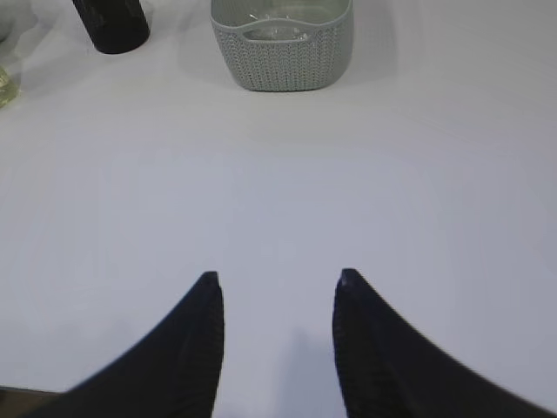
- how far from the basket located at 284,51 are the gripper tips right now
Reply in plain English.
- About 37.3 centimetres.
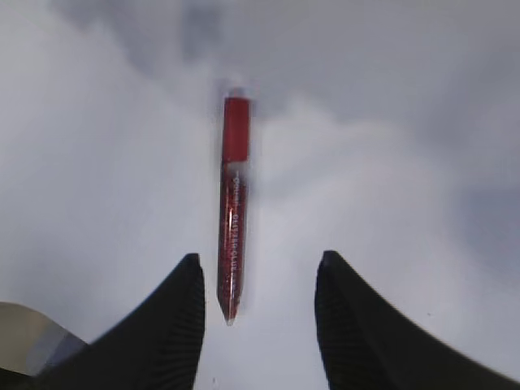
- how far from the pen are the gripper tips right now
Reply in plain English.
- About 9.8 centimetres.
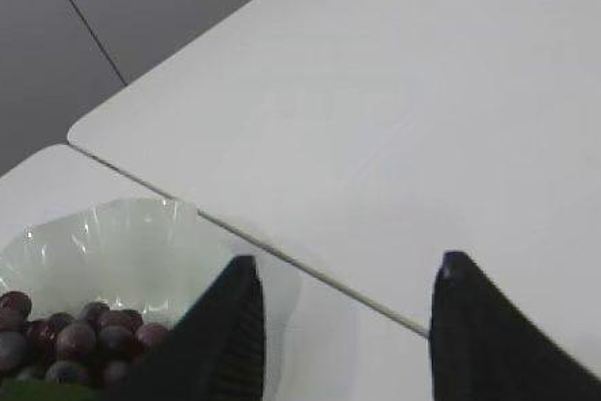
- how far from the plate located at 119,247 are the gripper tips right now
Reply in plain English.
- About 33.8 centimetres.
